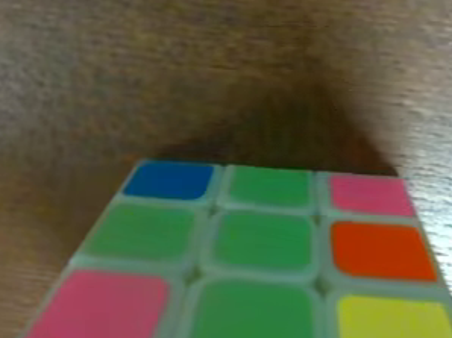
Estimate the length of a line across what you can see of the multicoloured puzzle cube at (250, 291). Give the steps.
Physical span ≈ 5.8 cm
Edge pixels: (52, 291), (448, 291)
Span in the image = 448 - 52 = 396 px
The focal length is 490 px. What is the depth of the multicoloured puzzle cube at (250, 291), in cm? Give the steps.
Distance from the camera = focal length · physical span / span in the image = 490 · 5.8 / 396 = 7.2 cm
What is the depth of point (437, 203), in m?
0.105
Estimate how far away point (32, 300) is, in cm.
12.6
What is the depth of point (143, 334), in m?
0.062
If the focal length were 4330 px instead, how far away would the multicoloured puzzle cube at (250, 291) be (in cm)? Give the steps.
Distance from the camera = focal length · physical span / span in the image = 4330 · 5.8 / 396 = 63.4 cm
